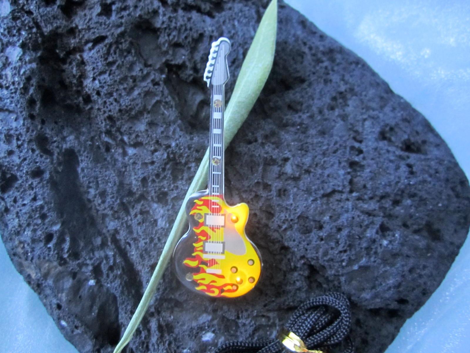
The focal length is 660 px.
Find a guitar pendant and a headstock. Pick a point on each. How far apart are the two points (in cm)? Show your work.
Guitar pendant: at (210, 214), depth ≈ 13.8 cm
Headstock: at (217, 62), depth ≈ 14.6 cm
Difference in the image plane ≈ 3.3 cm
Depth difference = 14.6 - 13.8 = 0.8 cm
Total distance = √(difference in the image plane² + depth difference²) = √(3.3² + 0.8²) = 3.4 cm
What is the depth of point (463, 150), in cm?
17.4
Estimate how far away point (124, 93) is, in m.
0.148
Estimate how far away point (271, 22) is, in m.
0.151
